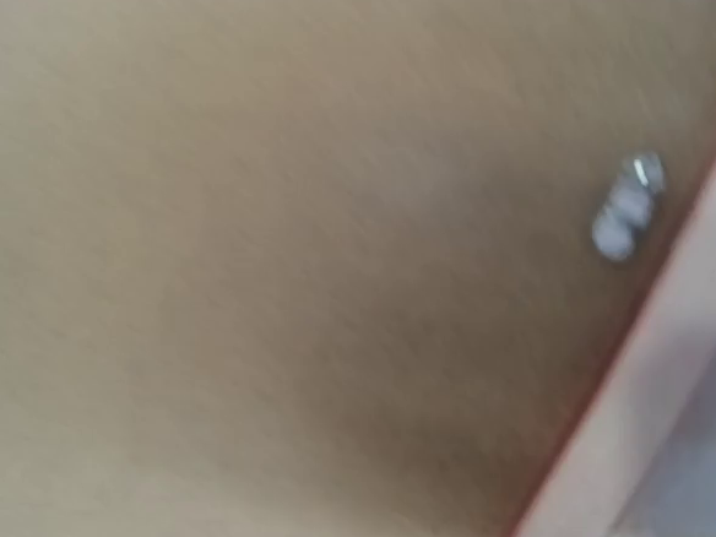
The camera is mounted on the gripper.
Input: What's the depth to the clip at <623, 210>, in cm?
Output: roughly 11.9 centimeters
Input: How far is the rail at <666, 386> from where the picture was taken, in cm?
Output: roughly 11.7 centimeters
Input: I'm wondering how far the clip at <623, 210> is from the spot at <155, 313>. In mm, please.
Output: roughly 113 millimeters
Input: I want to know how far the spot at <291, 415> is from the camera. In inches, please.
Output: roughly 5.6 inches
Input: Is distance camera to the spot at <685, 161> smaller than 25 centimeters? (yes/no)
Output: yes
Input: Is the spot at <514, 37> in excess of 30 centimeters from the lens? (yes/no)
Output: no
